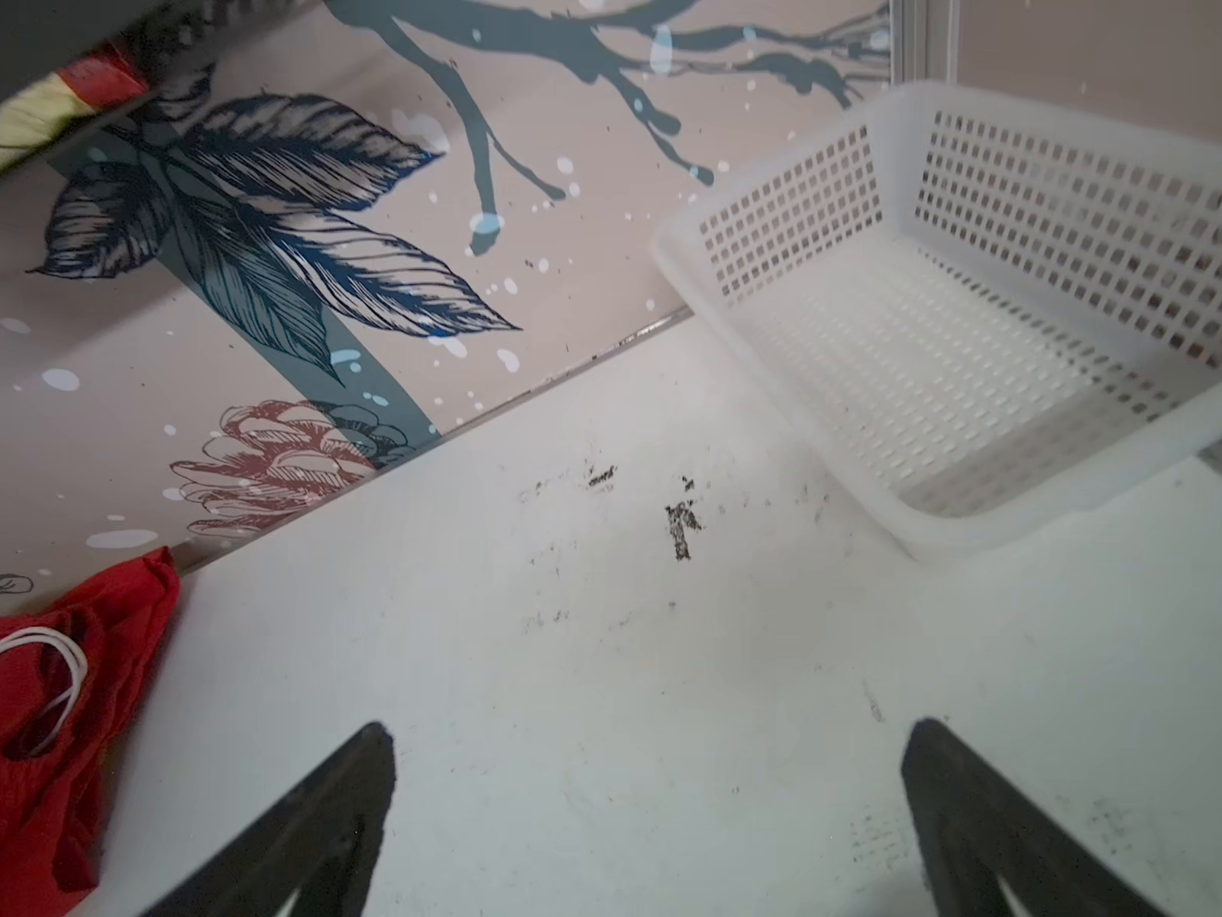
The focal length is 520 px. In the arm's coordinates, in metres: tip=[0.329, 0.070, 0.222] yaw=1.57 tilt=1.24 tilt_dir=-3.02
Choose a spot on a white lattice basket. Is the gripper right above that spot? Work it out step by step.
White lattice basket: pixel (1111, 215)
Going straight down, the gripper lands at: (799, 875)
Offset right in the image ≈ 0.261 m
Offset up in the image ≈ 0.285 m
Image right, in the arm's axes = (cos(yaw), sin(yaw)) = (cos(1.57), sin(1.57)) = (0.001, 1.000)
Image up, in the arm's axes = (-sin(yaw), cos(yaw)) = (-1.000, 0.001)
Move = offset right * image right + offset up * image up = 0.261 * (0.001, 1.000) + 0.285 * (-1.000, 0.001) = (-0.285, 0.261) m
Goal = tip + move = (0.329, 0.070) + (-0.285, 0.261) = (0.044, 0.331) m
Distance to move = sqrt((-0.285)^2 + 0.261^2) = 0.386 m
Lined up (within 0.02 m)? 0.386 >= 0.02, so no
